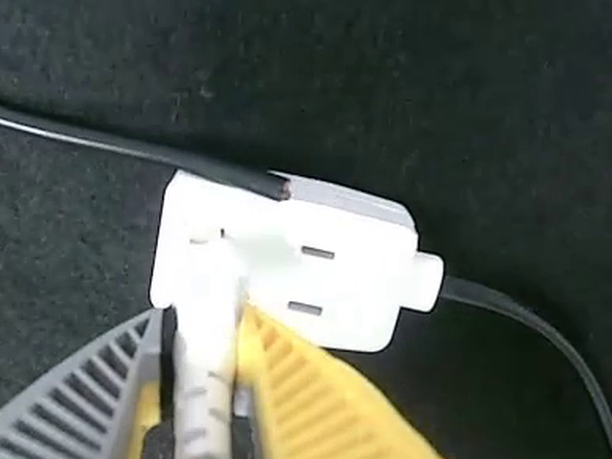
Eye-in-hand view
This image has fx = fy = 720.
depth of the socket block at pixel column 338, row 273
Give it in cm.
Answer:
15.1 cm
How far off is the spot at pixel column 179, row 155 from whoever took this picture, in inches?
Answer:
6.2 in
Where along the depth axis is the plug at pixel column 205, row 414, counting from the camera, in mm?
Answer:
114 mm
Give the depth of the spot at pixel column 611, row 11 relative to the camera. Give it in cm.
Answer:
16.4 cm
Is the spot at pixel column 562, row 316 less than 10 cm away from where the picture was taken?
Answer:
No
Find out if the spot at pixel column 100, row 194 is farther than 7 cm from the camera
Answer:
Yes
